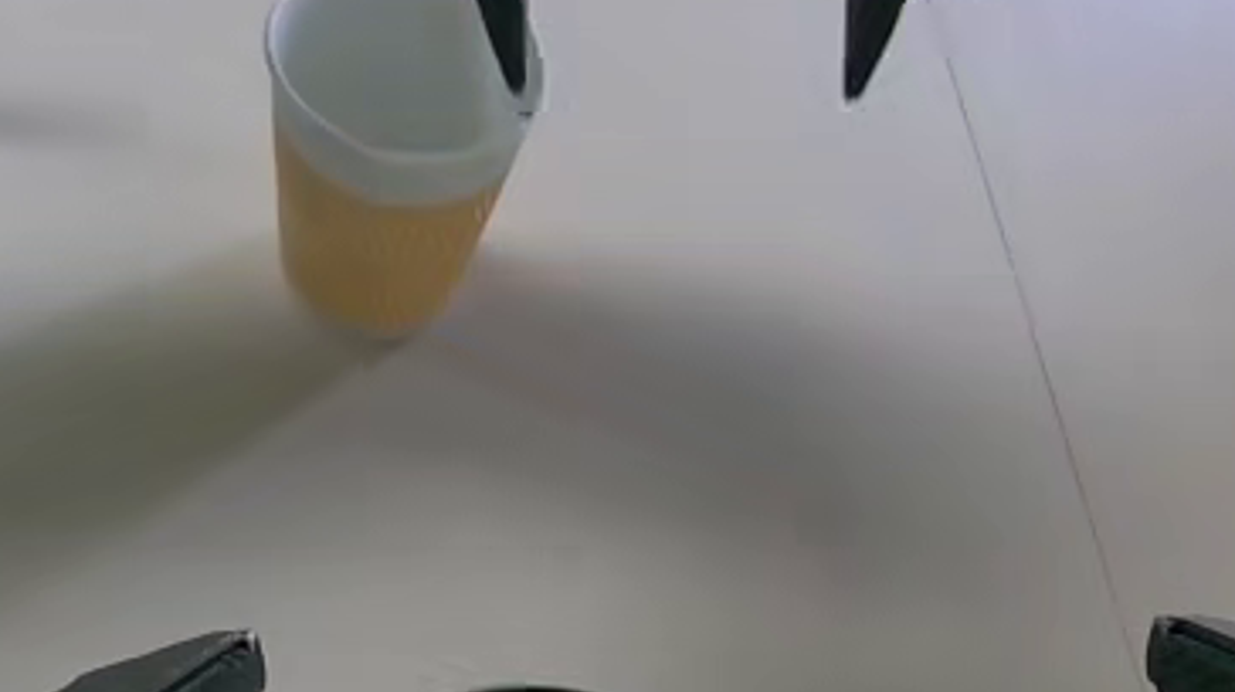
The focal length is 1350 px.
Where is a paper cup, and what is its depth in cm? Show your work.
Location: (395, 117)
Edge pixels: (276, 149), (517, 149)
Size in pixels = 517 − 276 = 241 px
Physical size ≈ 6.0 cm
Distance from the camera = focal length × physical size ÷ size in pixels = 1350 × 6.0 ÷ 241 = 33.6 cm
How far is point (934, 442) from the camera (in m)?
0.430
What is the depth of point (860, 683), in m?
0.378
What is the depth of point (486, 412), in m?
0.389
